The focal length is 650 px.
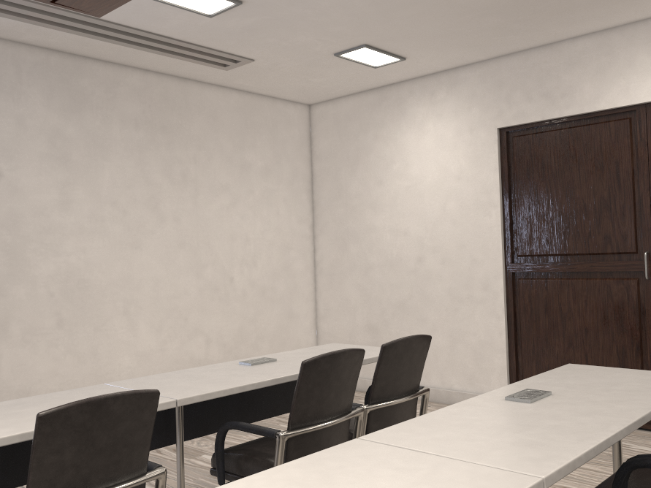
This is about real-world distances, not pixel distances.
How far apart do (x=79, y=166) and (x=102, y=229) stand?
510 mm

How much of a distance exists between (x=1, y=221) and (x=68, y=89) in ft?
3.70

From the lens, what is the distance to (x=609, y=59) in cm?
469

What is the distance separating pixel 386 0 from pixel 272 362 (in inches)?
93.2

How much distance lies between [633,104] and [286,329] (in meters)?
3.71

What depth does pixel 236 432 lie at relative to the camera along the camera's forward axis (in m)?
5.01

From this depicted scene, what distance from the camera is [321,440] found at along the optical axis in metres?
2.67

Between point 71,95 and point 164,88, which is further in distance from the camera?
point 164,88

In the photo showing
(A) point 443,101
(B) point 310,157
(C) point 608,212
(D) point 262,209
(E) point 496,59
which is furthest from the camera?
(B) point 310,157

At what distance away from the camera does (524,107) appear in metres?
5.16

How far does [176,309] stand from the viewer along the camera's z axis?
5568 mm

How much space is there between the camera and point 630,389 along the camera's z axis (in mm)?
2403

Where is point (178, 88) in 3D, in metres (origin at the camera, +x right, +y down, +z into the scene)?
(-1.28, -1.35, 5.66)

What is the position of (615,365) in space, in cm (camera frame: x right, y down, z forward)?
(214, 90, 473)

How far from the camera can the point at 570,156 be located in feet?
16.2

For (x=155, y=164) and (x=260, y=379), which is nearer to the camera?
(x=260, y=379)

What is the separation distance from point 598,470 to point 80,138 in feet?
14.0

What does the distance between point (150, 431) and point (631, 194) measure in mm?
3902

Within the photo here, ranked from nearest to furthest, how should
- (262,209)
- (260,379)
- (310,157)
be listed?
(260,379), (262,209), (310,157)

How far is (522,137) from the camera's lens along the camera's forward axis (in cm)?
522

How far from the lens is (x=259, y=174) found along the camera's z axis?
629 cm

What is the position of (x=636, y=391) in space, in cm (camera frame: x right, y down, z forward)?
(114, 54, 235)

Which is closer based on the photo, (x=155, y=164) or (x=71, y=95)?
(x=71, y=95)
